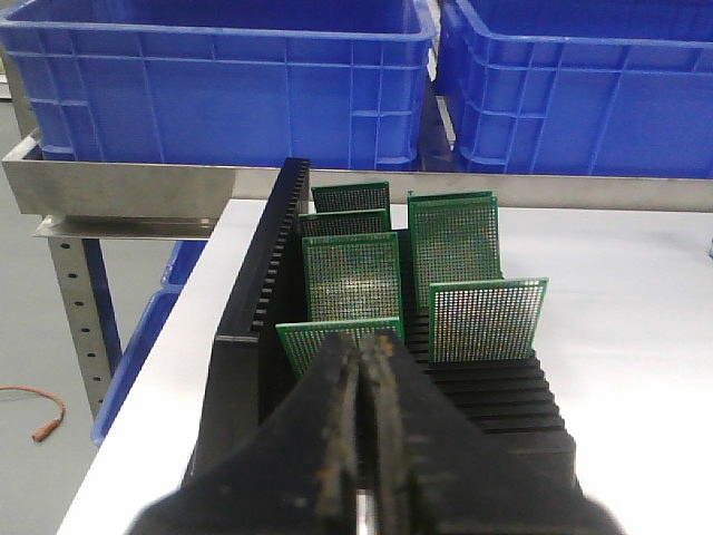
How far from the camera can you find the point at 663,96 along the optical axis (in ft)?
1.825

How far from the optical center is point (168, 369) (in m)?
0.368

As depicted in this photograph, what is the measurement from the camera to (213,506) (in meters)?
0.056

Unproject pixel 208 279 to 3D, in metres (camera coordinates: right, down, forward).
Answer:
(-0.126, 0.031, 0.465)

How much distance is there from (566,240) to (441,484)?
53.0cm

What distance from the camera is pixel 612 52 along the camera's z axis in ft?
1.729

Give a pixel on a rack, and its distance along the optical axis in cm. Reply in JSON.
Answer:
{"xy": [228, 385], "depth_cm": 25.7}

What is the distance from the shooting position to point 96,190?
0.603 metres

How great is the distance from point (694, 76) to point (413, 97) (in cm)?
27.6

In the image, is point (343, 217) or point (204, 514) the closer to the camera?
point (204, 514)

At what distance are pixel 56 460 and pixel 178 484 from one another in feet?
3.581

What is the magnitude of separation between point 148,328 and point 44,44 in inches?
21.45

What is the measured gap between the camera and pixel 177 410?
0.337 meters

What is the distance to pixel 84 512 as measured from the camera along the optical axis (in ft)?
0.907

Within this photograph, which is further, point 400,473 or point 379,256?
point 379,256

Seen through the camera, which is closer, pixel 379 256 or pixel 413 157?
pixel 379 256

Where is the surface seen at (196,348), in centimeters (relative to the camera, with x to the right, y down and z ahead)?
(-11.4, 7.4, 38.7)

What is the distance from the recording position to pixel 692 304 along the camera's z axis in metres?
0.453
